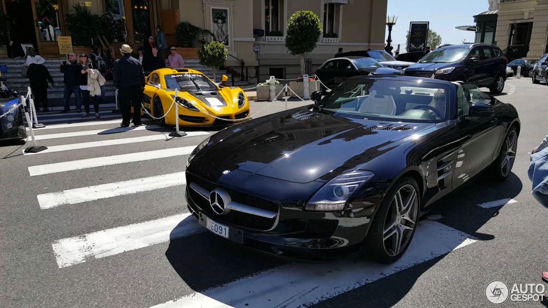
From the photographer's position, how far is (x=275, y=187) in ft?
9.62

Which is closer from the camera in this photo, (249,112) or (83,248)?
(83,248)

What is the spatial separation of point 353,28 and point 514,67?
15.1 m

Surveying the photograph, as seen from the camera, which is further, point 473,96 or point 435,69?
point 435,69

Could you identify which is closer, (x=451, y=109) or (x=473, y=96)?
(x=451, y=109)

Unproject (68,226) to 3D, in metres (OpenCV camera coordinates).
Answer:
(-2.20, 0.78, 4.11)

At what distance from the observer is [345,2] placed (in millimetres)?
26172

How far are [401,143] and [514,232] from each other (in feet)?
5.63

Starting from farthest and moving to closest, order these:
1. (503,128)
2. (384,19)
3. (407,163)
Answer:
(384,19)
(503,128)
(407,163)

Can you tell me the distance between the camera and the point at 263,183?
2.99 metres

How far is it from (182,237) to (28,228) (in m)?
1.71

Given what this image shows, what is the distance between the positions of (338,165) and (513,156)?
12.6ft

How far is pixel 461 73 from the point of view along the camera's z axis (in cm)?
1330

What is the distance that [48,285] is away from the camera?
3049mm

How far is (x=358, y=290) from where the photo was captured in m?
2.97

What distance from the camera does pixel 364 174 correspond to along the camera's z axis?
118 inches

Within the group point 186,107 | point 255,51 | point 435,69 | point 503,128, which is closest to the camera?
point 503,128

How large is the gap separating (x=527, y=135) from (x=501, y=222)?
18.6ft

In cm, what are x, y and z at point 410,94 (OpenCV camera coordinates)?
(159, -69, 447)

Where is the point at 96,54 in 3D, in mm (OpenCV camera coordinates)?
(-6770, -3798, 14703)

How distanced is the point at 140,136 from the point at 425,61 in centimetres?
1080

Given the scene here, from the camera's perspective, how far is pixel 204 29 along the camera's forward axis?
19641 millimetres

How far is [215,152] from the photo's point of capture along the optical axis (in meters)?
3.66
